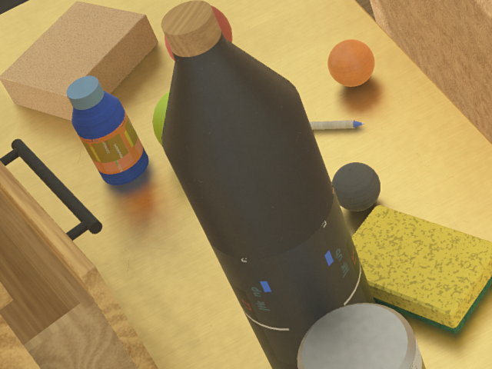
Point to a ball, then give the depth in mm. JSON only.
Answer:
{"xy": [356, 186], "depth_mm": 881}

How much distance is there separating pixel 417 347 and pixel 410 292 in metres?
0.134

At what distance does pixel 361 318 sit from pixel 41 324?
0.324 m

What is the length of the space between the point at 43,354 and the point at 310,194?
20.9 cm

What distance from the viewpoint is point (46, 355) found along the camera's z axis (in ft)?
2.402

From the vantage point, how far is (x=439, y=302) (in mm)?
788

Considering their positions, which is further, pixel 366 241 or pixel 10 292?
pixel 10 292

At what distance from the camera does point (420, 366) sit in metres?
0.675

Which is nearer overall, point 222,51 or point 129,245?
point 222,51

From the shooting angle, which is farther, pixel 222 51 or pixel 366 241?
pixel 366 241

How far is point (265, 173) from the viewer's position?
25.33 inches

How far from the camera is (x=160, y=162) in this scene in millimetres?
1030

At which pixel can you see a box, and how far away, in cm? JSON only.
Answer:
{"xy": [78, 54], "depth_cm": 112.6}

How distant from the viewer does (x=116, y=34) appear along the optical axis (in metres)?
1.130

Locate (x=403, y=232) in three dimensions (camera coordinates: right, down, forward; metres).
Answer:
(0.120, 0.036, 0.845)

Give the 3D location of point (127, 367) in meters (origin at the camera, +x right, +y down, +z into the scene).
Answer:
(-0.083, 0.128, 0.780)

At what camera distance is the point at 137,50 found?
1145 mm

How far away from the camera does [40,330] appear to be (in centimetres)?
90.3

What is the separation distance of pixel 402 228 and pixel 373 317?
172mm
